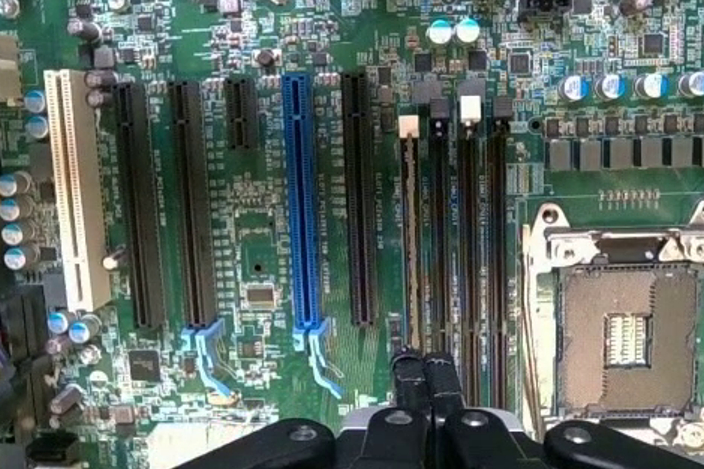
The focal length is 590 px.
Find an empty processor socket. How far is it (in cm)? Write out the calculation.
Position in the image: (628, 325)
Opposite edges: (629, 265), (629, 415)
Span in pixels = 415 - 265 = 150 px
Real span ≈ 5.7 cm
Depth = focal length · real span / span in pixels = 590 · 5.7 / 150 = 22.4 cm
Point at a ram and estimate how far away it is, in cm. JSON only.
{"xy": [412, 243], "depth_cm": 21.3}
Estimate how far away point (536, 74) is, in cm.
20.5
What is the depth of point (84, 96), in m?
0.207
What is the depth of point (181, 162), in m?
0.207
